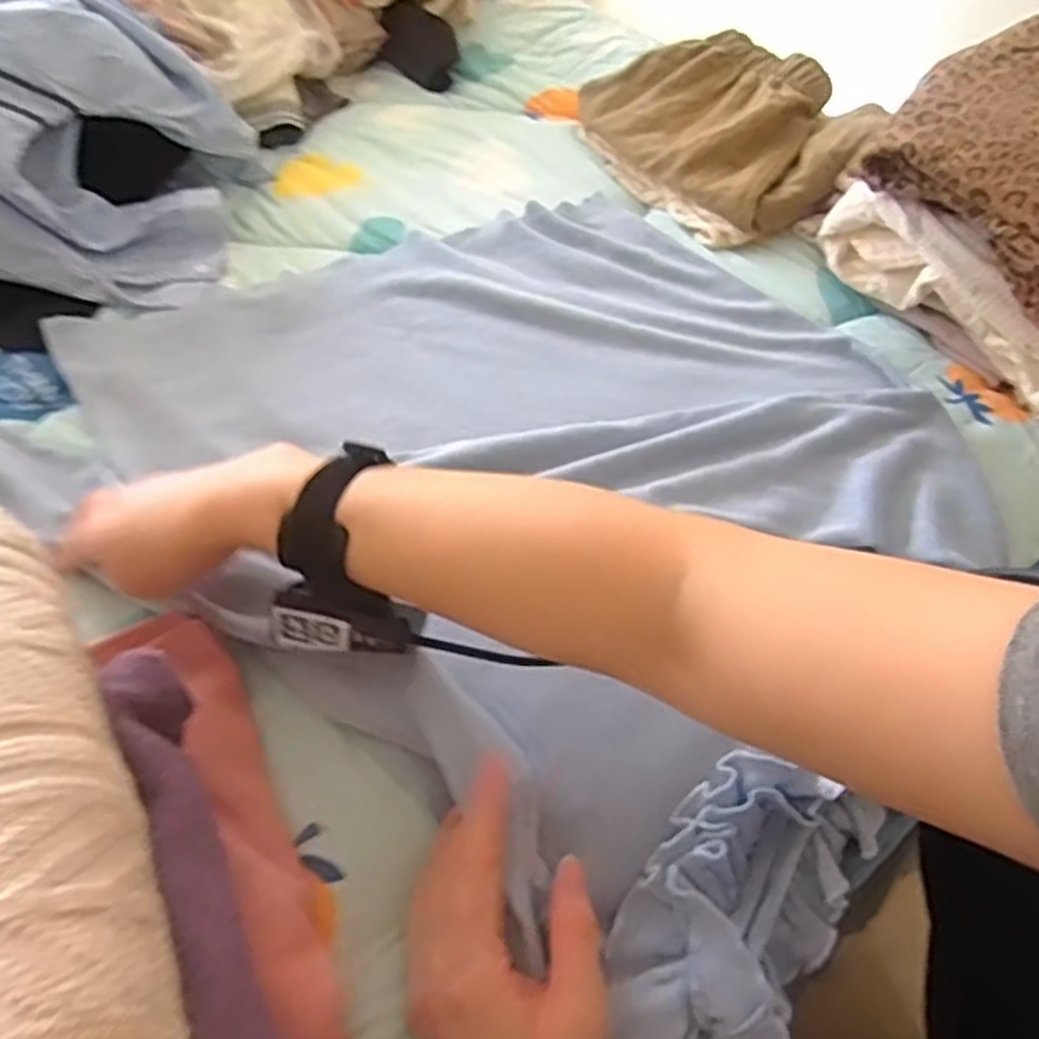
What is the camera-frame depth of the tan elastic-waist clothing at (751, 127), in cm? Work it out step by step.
Opposite edges: (626, 65), (829, 209)
True size across the line of sight ~ 24.9 cm
Size in pixels = sqrt((829 - 626)**2 + (209 - 65)**2) = 249 px
Focal length ~ 830 px
Depth = focal length * true size / size in pixels = 830 * 24.9 / 249 = 83.0 cm
